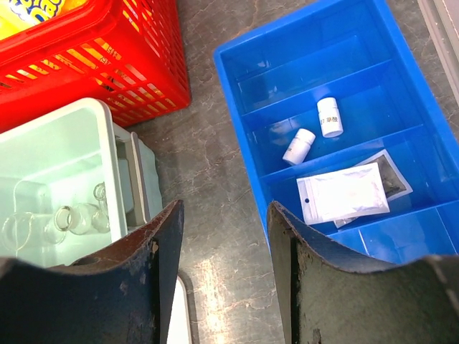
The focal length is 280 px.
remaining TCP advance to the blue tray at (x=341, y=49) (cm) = 29.2
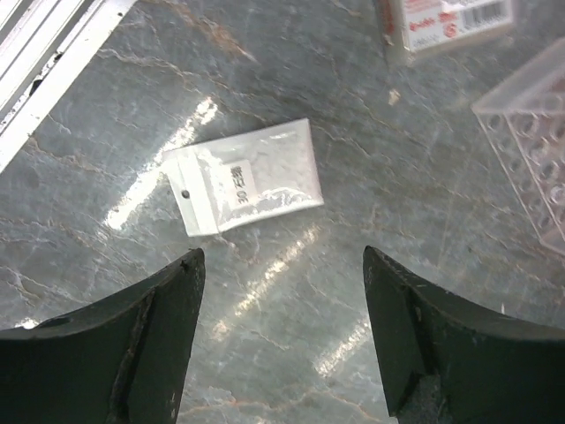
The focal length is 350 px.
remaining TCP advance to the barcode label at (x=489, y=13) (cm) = 12.7
